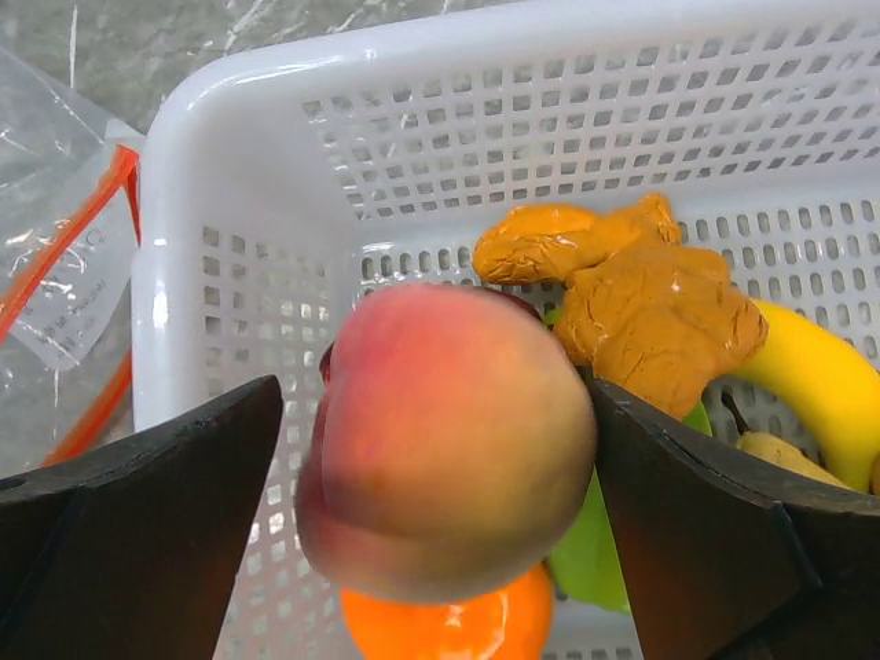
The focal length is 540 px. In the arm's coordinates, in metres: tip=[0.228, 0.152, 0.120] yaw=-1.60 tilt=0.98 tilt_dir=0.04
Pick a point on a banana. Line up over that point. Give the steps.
Banana: at (827, 381)
Going straight down, the gripper lands at: (431, 394)
Error right in the picture ≈ 0.145 m
Error up in the picture ≈ 0.004 m
Picture right, in the arm's axes = (cos(yaw), sin(yaw)) = (cos(-1.60), sin(-1.60)) = (-0.029, -1.000)
Picture up, in the arm's axes = (-sin(yaw), cos(yaw)) = (1.000, -0.029)
Move = error right * picture right + error up * picture up = 0.145 * (-0.029, -1.000) + 0.004 * (1.000, -0.029) = (0.000, -0.145) m
Goal = tip + move = (0.228, 0.152) + (0.000, -0.145) = (0.228, 0.007) m
Length of the move = sqrt(0.000^2 + (-0.145)^2) = 0.145 m
Lined up before moving (within 0.02 m)? 0.145 >= 0.02, so no
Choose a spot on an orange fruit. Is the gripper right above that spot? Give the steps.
Orange fruit: at (502, 624)
Going straight down, the gripper lands at: (431, 394)
Error right in the picture ≈ 0.018 m
Error up in the picture ≈ -0.081 m
Picture right, in the arm's axes = (cos(yaw), sin(yaw)) = (cos(-1.60), sin(-1.60)) = (-0.029, -1.000)
Picture up, in the arm's axes = (-sin(yaw), cos(yaw)) = (1.000, -0.029)
Move = error right * picture right + error up * picture up = 0.018 * (-0.029, -1.000) + (-0.081) * (1.000, -0.029) = (-0.082, -0.016) m
Goal = tip + move = (0.228, 0.152) + (-0.082, -0.016) = (0.146, 0.136) m
Length of the move = sqrt((-0.082)^2 + (-0.016)^2) = 0.084 m
Lined up (within 0.02 m)? 0.084 >= 0.02, so no
